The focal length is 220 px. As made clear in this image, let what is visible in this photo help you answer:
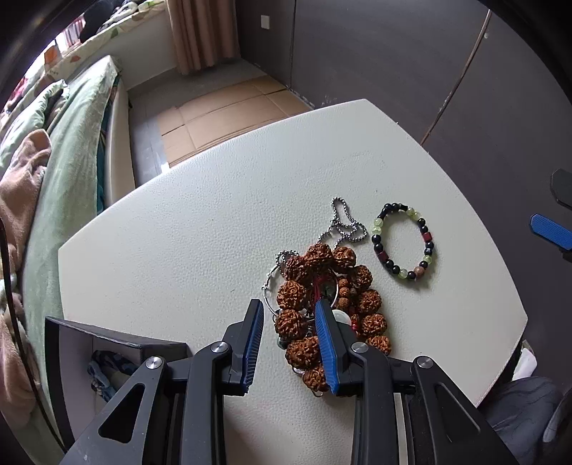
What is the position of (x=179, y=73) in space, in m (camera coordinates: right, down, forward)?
(-0.741, -1.199, 1.012)

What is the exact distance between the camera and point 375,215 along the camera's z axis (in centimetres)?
17.6

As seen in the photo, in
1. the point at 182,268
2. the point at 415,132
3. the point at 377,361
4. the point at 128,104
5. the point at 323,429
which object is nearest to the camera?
the point at 377,361

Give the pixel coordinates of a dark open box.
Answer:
[89,336]

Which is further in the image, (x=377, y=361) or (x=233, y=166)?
(x=233, y=166)

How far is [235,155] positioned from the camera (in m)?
0.20

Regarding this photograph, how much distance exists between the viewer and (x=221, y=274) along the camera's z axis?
0.16 meters

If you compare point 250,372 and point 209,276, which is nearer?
point 250,372

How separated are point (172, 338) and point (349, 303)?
0.422 ft

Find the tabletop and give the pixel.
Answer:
(186, 229)

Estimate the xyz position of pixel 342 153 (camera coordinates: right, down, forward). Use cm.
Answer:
(5.4, -9.3, 19.8)

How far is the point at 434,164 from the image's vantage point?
0.650 ft

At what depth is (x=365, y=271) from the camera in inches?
5.61

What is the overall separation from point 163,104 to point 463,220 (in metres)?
1.41

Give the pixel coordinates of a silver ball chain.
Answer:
(345, 222)

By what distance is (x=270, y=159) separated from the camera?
7.61 inches

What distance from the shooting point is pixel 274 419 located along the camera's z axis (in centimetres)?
11.9

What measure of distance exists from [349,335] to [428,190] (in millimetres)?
181

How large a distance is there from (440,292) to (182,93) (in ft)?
4.78

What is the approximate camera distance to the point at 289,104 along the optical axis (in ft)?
2.91
